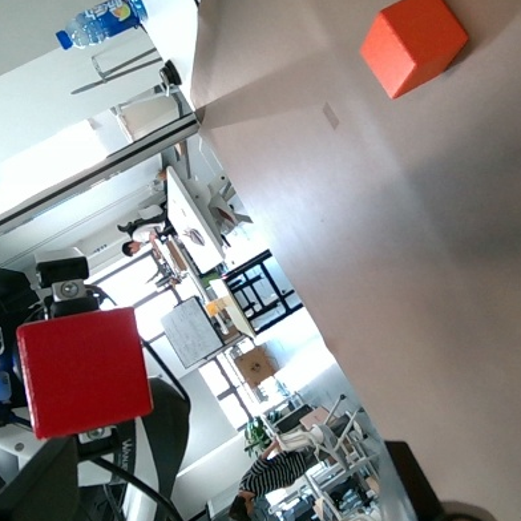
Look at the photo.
> Quick one: depth of the red block at x=414, y=40? Reply in plain English.
Around 35.8 centimetres.
> For the next grasp on the red block at x=414, y=40, shift left or shift right? Reply in plain English.
Hmm, right.
